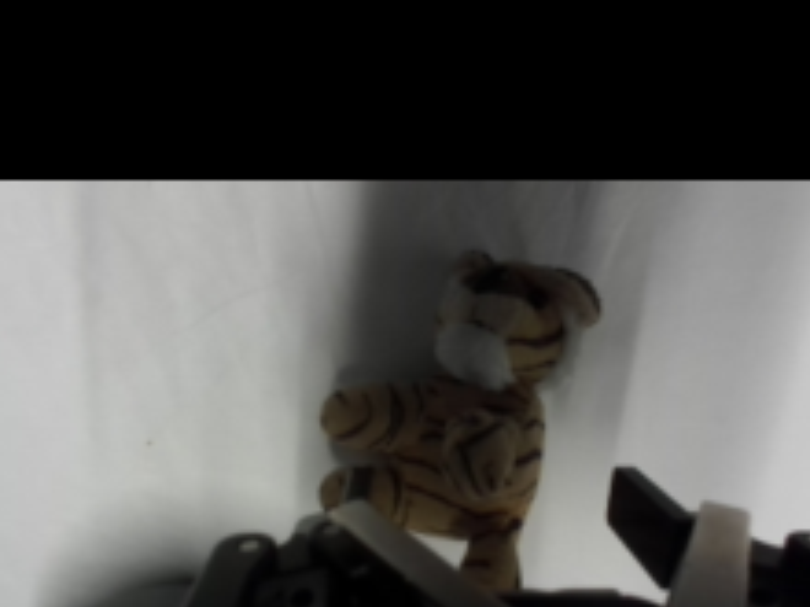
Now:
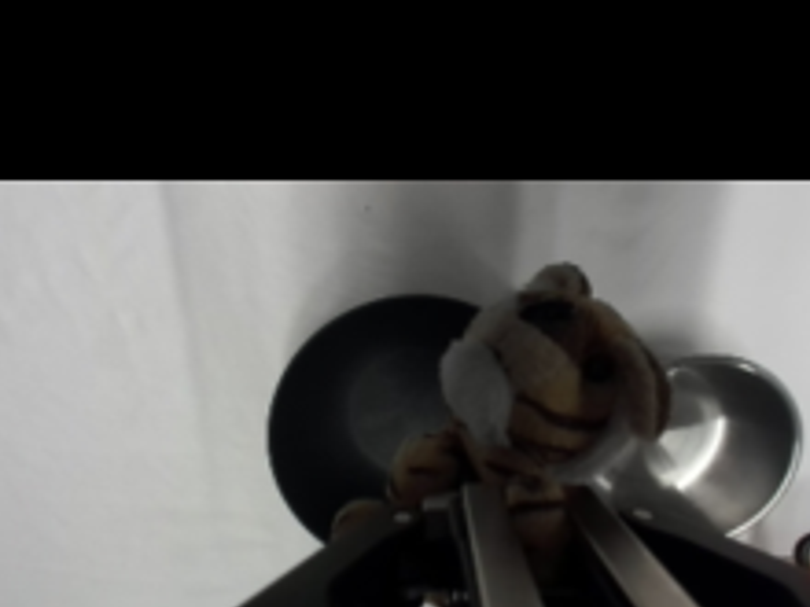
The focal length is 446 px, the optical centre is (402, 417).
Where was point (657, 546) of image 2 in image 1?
on the gripper
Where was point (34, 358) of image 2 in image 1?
out of view
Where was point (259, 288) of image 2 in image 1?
[2, 522]
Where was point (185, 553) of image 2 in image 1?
out of view
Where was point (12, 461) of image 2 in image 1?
out of view
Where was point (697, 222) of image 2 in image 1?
[568, 495]
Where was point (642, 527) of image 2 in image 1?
on the gripper
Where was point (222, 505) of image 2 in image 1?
out of view
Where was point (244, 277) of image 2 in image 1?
out of view
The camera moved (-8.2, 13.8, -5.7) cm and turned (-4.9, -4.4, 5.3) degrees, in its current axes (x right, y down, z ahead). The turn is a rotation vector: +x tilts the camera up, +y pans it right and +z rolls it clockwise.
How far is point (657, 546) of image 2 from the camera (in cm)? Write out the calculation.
Match in image 1: it moves with the camera, so can't triangulate
Estimated depth ≈ 10.3 cm
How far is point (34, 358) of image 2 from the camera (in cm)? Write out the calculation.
Match in image 1: out of view, so can't triangulate
Estimated depth ≈ 31.6 cm
